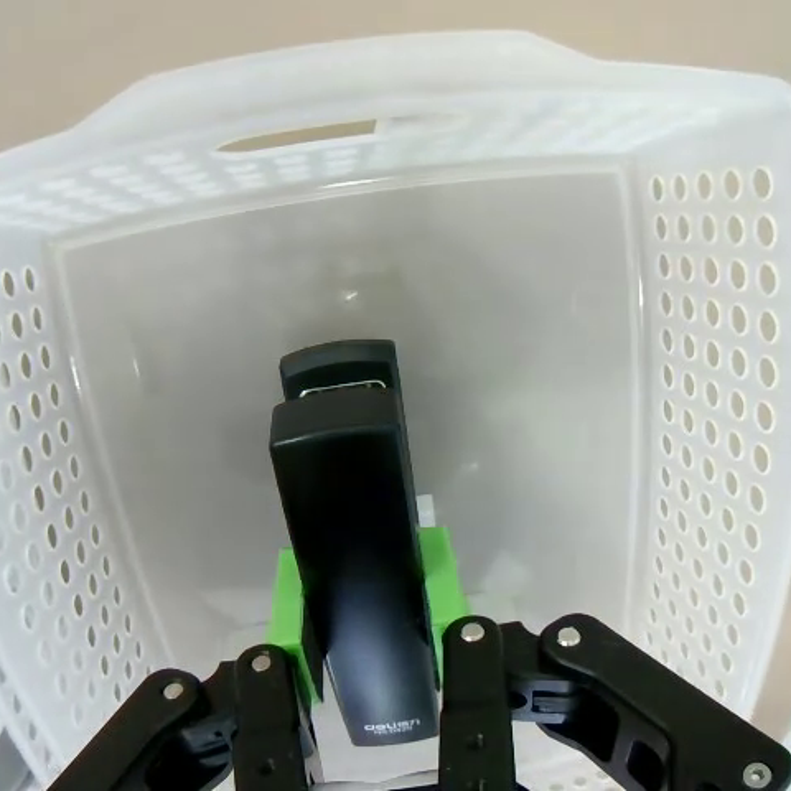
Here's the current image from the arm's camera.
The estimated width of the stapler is 2.6 centimetres.
